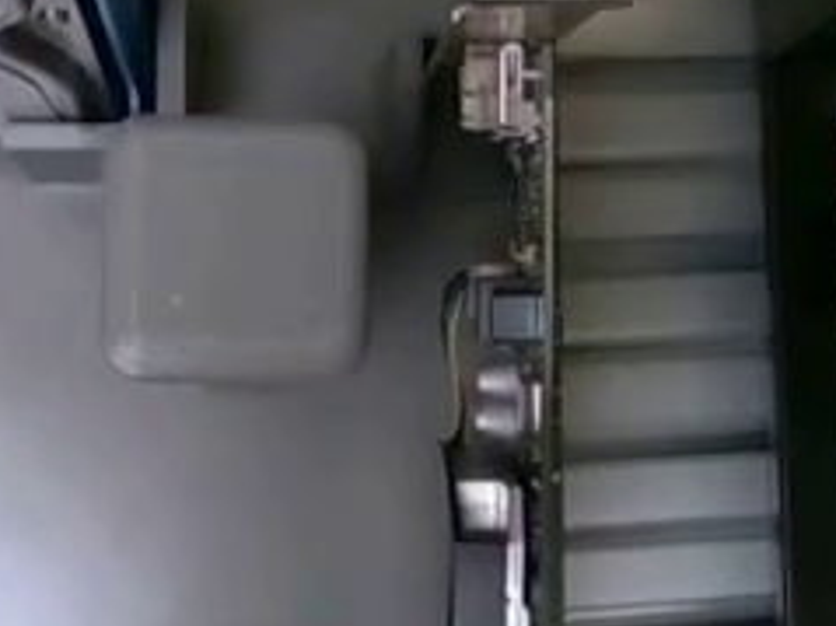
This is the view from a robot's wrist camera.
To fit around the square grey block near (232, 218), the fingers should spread 3 cm.
